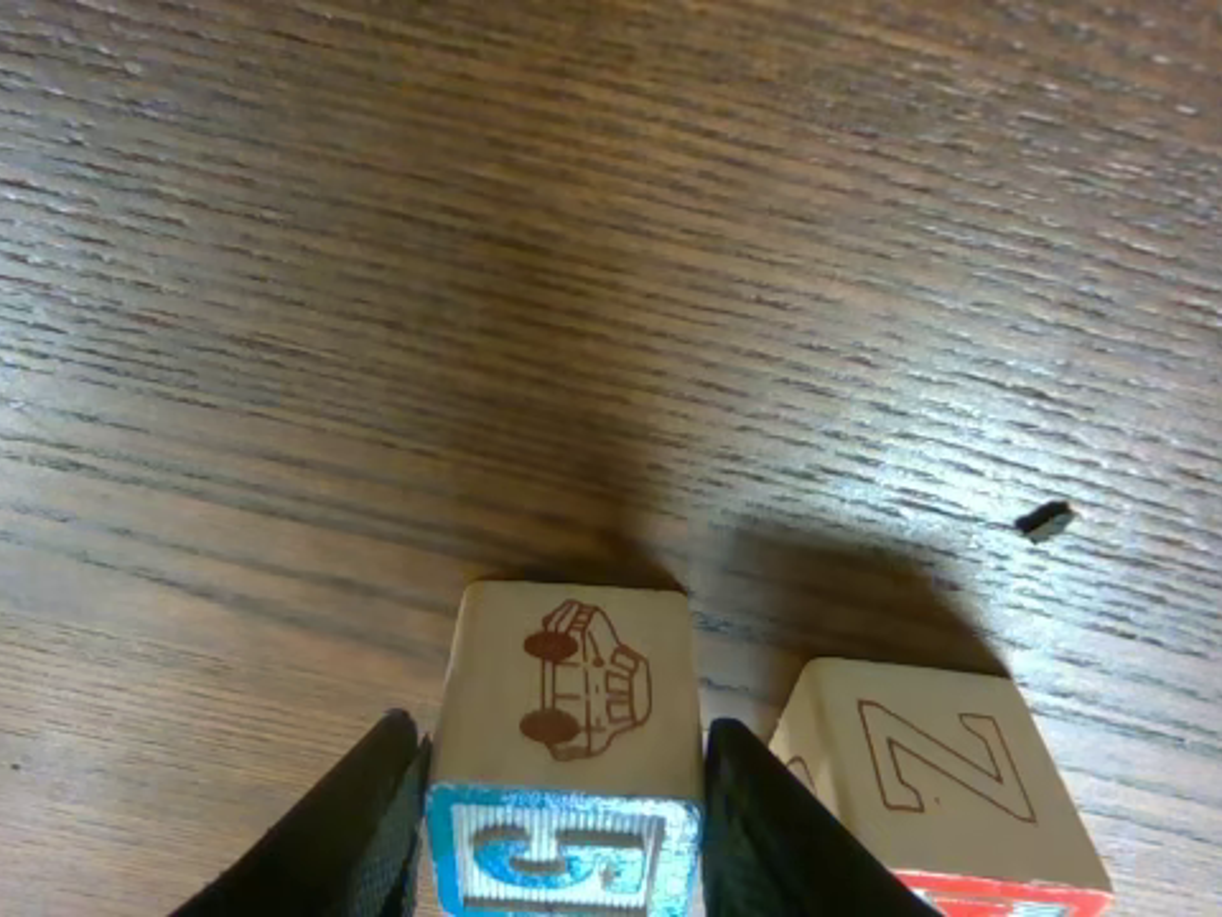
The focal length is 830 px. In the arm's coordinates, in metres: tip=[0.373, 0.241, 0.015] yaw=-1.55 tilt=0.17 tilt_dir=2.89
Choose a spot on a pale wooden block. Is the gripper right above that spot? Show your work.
Pale wooden block: at (561, 811)
Going straight down, the gripper lands at: (556, 760)
Offset right in the picture ~ 0.001 m
Offset up in the picture ~ 0.006 m (measured in the arm's xy plane; from this camera angle, the point appears below the landing spot)
Picture right, in the arm's axes = (cos(yaw), sin(yaw)) = (cos(-1.55), sin(-1.55)) = (0.021, -1.000)
Picture up, in the arm's axes = (-sin(yaw), cos(yaw)) = (1.000, 0.021)
Move = offset right * picture right + offset up * picture up = 0.001 * (0.021, -1.000) + 0.006 * (1.000, 0.021) = (0.006, -0.001) m
Target = tip + move = (0.373, 0.241) + (0.006, -0.001) = (0.379, 0.240) m
Distance to move = sqrt(0.006**2 + (-0.001)**2) = 0.006 m
Lined up (within 0.02 m)? 0.006 < 0.02, so yes
